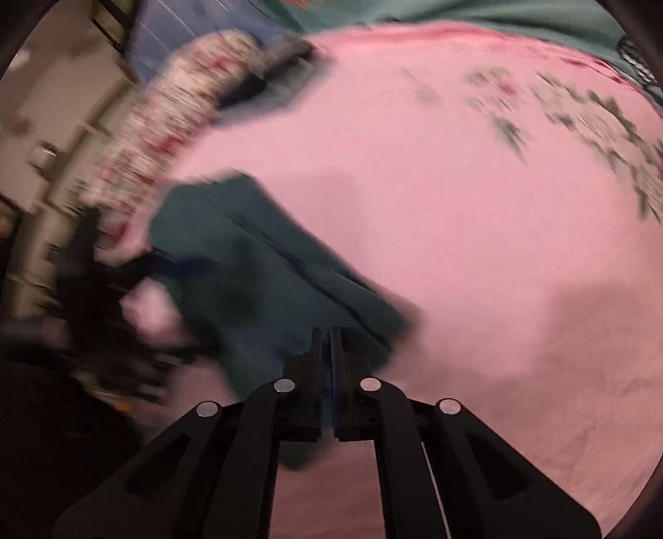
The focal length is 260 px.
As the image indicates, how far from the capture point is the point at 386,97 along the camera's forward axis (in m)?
0.264

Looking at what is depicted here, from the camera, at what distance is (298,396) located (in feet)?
0.249

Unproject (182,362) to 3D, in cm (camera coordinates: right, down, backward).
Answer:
(-11.2, 7.0, -16.3)

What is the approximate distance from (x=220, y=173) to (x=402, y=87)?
31.0cm

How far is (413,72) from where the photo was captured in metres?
0.262

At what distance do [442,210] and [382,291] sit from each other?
7.6 centimetres

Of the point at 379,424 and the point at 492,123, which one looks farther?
the point at 492,123

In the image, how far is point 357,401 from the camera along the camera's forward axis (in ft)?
0.242

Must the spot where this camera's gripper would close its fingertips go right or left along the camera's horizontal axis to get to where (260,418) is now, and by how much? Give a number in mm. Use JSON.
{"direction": "left", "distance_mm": 21}

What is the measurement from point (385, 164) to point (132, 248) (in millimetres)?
561

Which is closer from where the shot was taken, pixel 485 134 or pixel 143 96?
pixel 485 134

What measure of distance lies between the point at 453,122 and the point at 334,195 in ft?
0.480

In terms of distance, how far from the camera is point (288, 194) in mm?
260

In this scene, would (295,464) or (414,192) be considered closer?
(295,464)

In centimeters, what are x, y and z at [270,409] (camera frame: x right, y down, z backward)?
(-1.7, 4.1, -6.6)

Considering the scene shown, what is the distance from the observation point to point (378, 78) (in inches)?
11.48

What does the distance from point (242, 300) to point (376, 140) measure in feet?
0.671

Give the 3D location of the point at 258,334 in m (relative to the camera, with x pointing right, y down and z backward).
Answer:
(-0.054, 0.049, -0.187)

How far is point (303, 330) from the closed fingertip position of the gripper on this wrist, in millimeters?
45

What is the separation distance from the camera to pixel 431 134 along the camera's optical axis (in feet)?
0.676

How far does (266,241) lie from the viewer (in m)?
0.227

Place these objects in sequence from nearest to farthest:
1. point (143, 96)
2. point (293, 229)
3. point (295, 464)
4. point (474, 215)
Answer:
point (295, 464)
point (474, 215)
point (293, 229)
point (143, 96)

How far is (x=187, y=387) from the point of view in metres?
0.195

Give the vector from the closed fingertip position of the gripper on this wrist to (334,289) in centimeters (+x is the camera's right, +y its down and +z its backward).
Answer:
(0.3, -2.4, -4.0)

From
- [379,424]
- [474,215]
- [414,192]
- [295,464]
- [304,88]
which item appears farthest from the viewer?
[304,88]

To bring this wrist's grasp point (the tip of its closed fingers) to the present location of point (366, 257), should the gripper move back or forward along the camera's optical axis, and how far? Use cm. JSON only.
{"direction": "forward", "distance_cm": 5.5}

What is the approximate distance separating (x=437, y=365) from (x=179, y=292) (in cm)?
26.8
